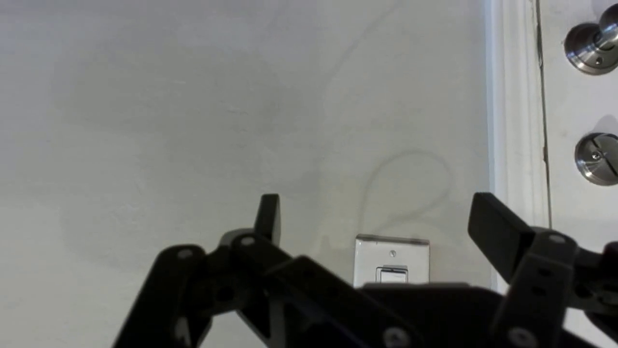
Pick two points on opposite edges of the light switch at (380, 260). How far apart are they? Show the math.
Real span ≈ 8.1 cm
Opposite edges: (353, 260), (429, 261)
Apparent span = √((429 - 353)² + (261 - 260)²) = 76 px
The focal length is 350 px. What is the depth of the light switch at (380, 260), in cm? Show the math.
Distance from the camera = focal length · real span / apparent span = 350 · 8.1 / 76 = 37.3 cm
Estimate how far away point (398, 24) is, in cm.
44.4
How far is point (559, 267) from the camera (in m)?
0.10
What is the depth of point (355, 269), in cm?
38.0
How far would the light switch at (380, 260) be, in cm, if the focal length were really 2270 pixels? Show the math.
Distance from the camera = focal length · real span / apparent span = 2270 · 8.1 / 76 = 241.9 cm
